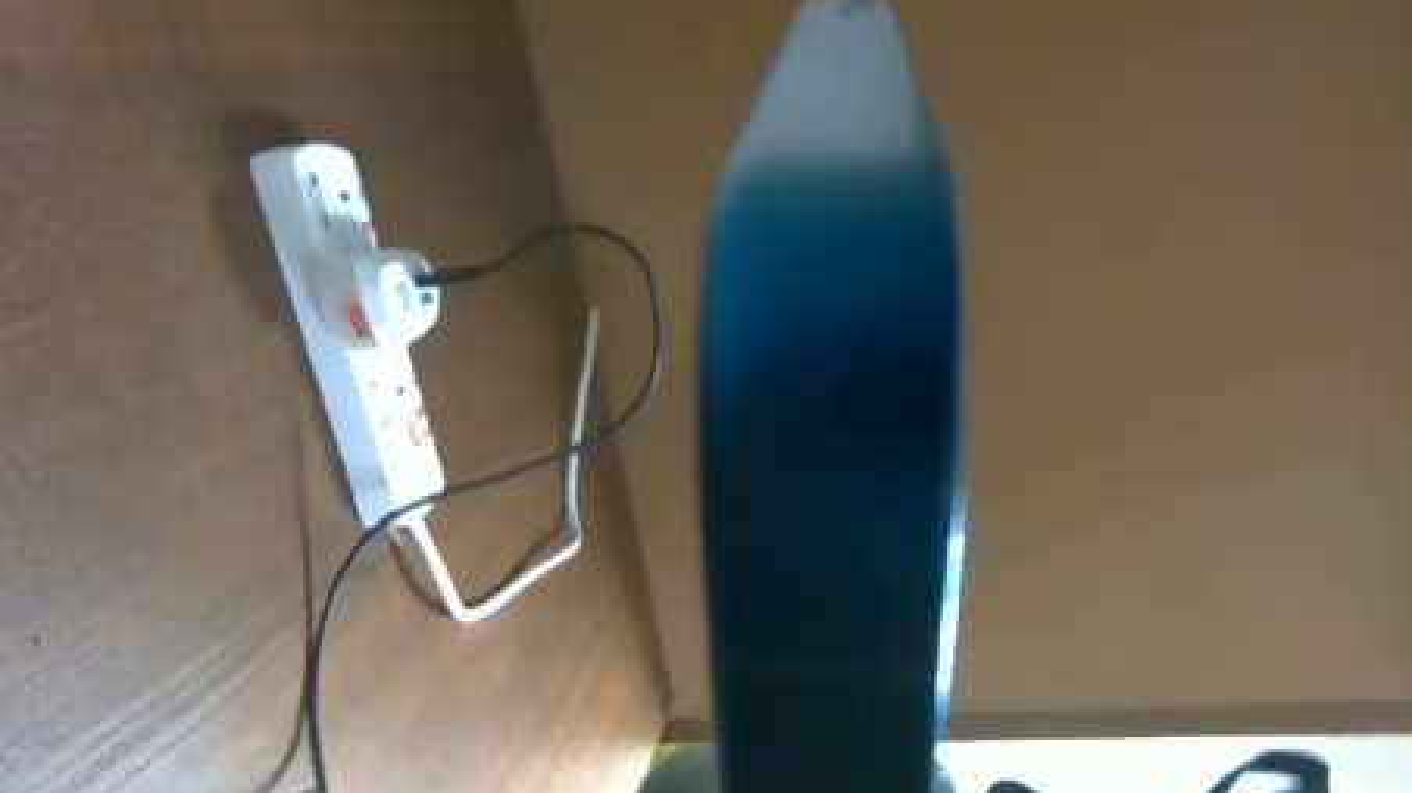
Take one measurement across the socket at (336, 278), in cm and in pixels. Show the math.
Real span: about 19.6 cm
Edges: (297, 147), (404, 503)
Span in pixels = sqrt((404 - 297)^2 + (503 - 147)^2) = 372 px
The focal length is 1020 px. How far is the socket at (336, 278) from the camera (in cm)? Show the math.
Distance = focal length * real span / span in pixels = 1020 * 19.6 / 372 = 53.7 cm
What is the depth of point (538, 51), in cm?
86.9
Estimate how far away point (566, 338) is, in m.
0.89
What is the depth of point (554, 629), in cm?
80.6
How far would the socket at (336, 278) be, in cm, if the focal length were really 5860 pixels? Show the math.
Distance = focal length * real span / span in pixels = 5860 * 19.6 / 372 = 308.8 cm
